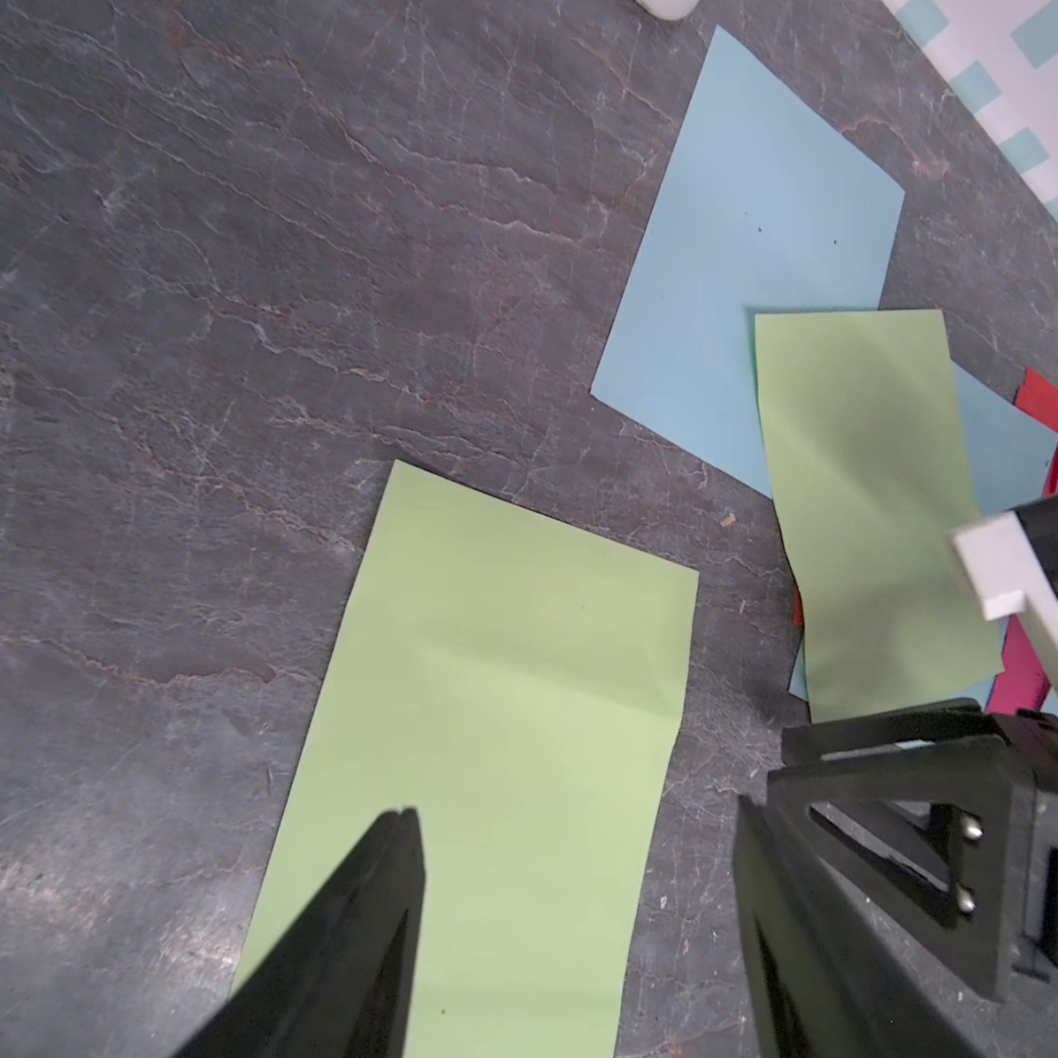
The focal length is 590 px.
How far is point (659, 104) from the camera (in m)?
0.292
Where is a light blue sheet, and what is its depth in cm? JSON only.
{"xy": [775, 215], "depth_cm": 31.5}
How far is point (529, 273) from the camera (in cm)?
25.5
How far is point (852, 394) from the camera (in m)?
0.322
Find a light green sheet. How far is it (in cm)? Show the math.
Location: (498, 713)
Opposite edges: (307, 734), (650, 835)
Size in the image = √((650 − 307)² + (835 − 734)²) = 358 px
Physical size ≈ 14.5 cm
Depth = focal length × physical size / size in the image = 590 × 14.5 / 358 = 23.9 cm
